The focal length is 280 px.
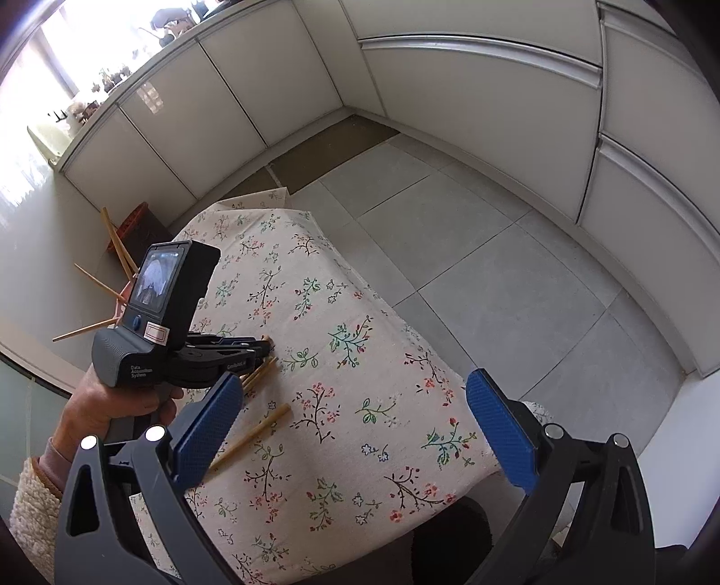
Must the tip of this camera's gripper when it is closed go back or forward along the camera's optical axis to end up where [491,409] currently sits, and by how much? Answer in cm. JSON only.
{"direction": "back", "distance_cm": 4.4}

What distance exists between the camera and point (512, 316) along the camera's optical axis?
1.554 feet

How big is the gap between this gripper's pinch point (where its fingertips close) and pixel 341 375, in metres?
0.128

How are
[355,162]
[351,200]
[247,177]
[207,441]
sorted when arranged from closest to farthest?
[207,441], [351,200], [355,162], [247,177]

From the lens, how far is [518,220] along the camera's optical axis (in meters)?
0.569

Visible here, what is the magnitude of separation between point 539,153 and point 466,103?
0.683ft

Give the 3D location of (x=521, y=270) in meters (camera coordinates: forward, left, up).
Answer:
(0.509, -0.351, 0.058)

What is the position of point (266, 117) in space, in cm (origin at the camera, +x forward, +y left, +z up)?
(98.0, 38.7, 78.7)

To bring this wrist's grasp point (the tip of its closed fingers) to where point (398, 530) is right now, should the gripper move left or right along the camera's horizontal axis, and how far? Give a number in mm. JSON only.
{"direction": "right", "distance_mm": 34}

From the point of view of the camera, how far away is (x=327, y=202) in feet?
2.747

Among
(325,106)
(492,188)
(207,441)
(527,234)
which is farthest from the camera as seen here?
(325,106)

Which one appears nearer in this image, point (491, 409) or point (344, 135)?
point (491, 409)

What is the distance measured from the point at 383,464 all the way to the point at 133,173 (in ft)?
4.417

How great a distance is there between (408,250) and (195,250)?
52.6cm

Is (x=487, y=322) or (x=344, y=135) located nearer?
(x=487, y=322)

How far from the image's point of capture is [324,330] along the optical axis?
0.930 feet

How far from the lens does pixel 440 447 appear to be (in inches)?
7.48

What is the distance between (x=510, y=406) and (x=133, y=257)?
1210 millimetres

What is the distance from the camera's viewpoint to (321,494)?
0.198 metres

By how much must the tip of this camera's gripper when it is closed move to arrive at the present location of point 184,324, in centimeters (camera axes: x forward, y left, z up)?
(3.9, 12.1, 1.8)

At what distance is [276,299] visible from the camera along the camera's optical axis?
330 millimetres

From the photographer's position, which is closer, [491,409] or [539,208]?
[491,409]

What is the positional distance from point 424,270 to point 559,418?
1.365 ft

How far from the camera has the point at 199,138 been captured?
896 mm

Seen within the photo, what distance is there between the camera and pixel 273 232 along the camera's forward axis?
40.2 cm

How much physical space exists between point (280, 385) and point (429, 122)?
77.1cm

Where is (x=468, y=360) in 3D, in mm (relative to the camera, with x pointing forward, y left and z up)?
(469, -206, -114)
